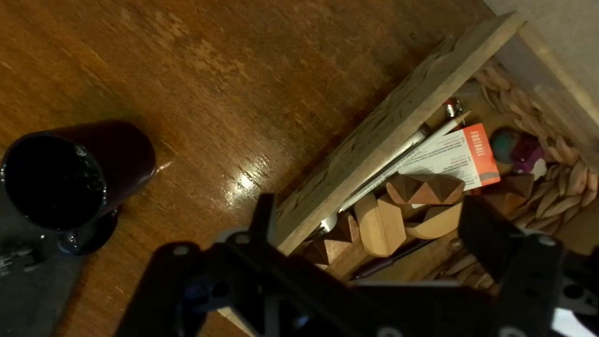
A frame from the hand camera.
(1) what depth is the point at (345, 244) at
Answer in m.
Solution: ~0.349 metres
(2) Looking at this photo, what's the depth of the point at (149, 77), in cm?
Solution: ~34.0 centimetres
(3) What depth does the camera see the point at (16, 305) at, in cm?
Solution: ~38.2 centimetres
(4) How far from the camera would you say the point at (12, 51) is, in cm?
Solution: ~33.4 centimetres
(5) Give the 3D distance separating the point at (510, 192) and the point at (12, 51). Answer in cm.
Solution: ~49.9 centimetres
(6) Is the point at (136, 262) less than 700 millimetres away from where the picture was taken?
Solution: yep
